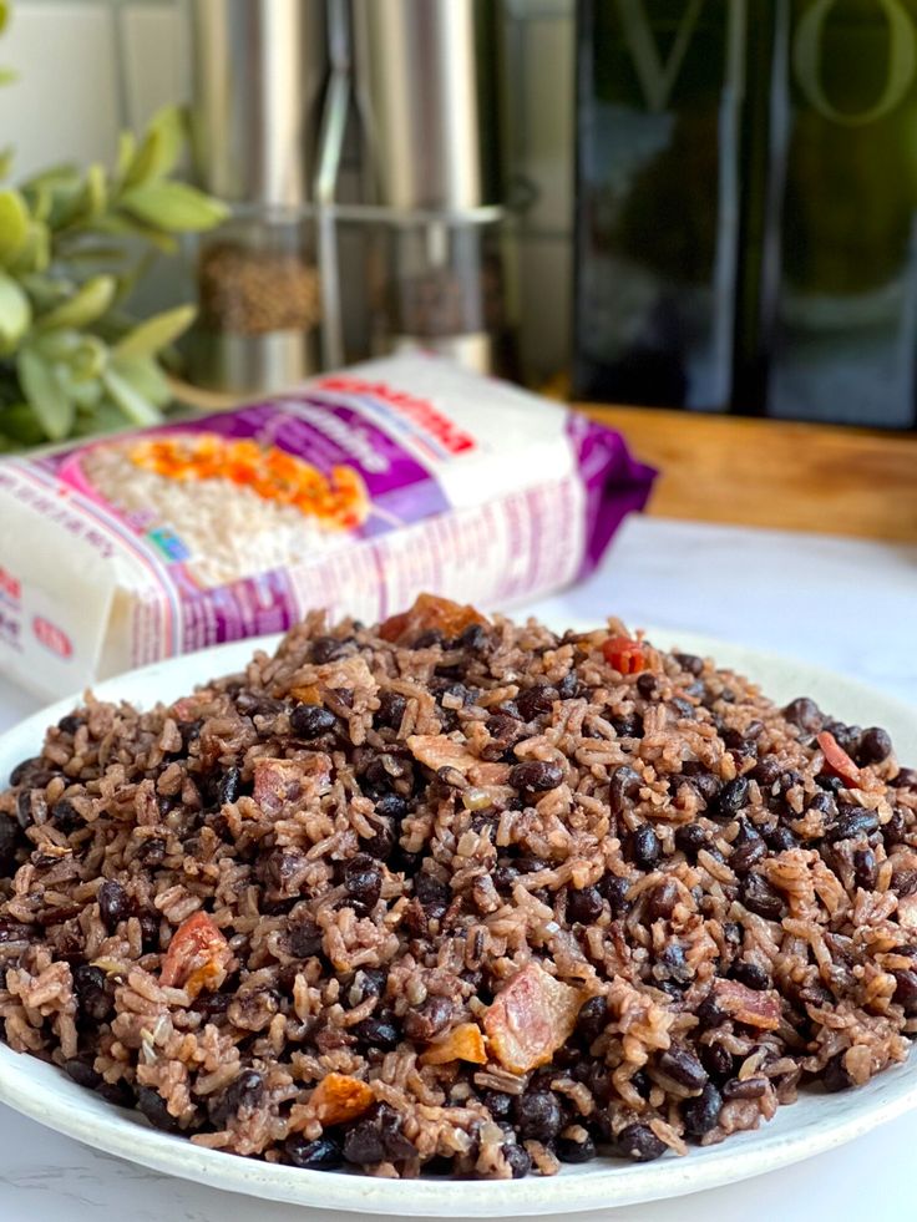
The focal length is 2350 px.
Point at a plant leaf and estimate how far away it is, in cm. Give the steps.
Position in the image: (173, 207)
Edge pixels: (121, 198), (228, 214)
Apparent size = sqrt((228 - 121)^2 + (214 - 198)^2) = 108 px
Physical size: about 4.6 cm
Distance from the camera = focal length * physical size / apparent size = 2350 * 4.6 / 108 = 100.1 cm
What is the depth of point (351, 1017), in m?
0.64
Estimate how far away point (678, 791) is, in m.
0.68
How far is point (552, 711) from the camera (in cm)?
69.5
